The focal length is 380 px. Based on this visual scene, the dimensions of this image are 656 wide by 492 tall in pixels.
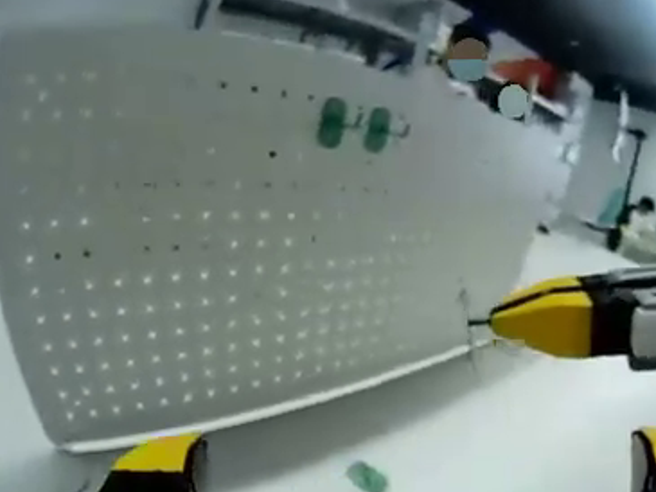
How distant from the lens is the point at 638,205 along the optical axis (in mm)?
3422

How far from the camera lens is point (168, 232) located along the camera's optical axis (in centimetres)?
29.0

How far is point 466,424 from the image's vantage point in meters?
0.413

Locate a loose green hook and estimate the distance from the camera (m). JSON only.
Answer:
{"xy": [367, 480], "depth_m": 0.320}

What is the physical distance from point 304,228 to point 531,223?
414 millimetres

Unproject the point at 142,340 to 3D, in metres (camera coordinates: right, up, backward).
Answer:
(-0.168, -0.079, -0.304)

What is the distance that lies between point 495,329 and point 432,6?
3.108 metres

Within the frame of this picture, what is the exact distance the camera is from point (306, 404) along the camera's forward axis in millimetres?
426

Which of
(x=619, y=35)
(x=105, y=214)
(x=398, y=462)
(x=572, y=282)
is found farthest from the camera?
(x=619, y=35)

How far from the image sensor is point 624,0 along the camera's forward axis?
1991 millimetres

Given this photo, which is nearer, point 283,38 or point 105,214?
point 105,214

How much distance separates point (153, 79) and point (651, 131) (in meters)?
5.663

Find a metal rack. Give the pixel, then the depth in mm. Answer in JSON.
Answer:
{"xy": [310, 11], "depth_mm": 2178}

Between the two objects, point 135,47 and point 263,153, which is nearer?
point 135,47

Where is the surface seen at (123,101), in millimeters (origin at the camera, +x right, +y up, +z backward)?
(-154, 103, -235)

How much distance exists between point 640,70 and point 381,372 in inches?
186.59

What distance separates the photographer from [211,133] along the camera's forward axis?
0.919ft

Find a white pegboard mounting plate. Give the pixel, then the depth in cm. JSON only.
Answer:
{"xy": [212, 252], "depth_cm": 31.6}

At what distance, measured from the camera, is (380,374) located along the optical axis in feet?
1.600

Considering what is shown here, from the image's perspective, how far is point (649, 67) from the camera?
9.049 feet
